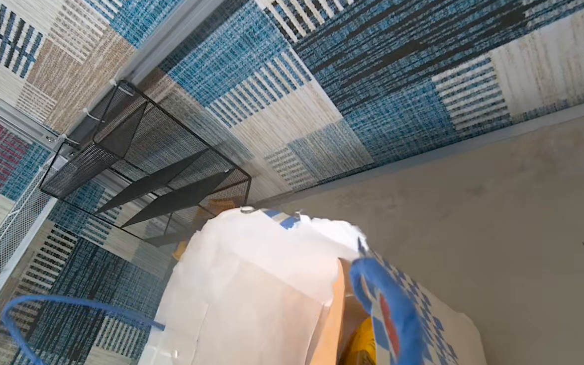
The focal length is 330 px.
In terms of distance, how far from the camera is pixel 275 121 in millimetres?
630

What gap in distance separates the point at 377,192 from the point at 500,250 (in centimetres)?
21.3

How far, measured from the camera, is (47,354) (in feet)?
2.27

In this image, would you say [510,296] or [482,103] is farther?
[482,103]

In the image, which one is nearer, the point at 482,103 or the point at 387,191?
the point at 482,103

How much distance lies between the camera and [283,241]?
11.30 inches

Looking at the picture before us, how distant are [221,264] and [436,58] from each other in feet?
1.26

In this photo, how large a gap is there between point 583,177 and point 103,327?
0.97 meters

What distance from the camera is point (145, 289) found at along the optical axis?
904 millimetres

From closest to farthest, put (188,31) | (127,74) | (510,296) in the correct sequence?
(510,296), (188,31), (127,74)

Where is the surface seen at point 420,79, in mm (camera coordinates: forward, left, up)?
(511, -180, 135)

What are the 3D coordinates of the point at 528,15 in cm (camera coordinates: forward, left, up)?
(42.4, -26.7, 17.5)

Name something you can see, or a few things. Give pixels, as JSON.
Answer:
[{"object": "blue cord handle", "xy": [409, 352]}]

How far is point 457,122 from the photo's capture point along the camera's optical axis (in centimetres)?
54.9

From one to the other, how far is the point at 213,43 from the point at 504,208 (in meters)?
0.46

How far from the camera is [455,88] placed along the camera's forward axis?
0.51 m

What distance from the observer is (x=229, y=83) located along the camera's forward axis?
585mm

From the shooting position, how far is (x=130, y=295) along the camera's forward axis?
0.87m
